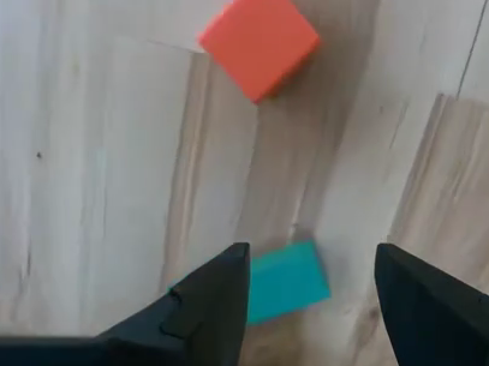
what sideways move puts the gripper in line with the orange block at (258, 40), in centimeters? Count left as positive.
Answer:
1.8
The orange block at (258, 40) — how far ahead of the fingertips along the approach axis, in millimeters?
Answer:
34
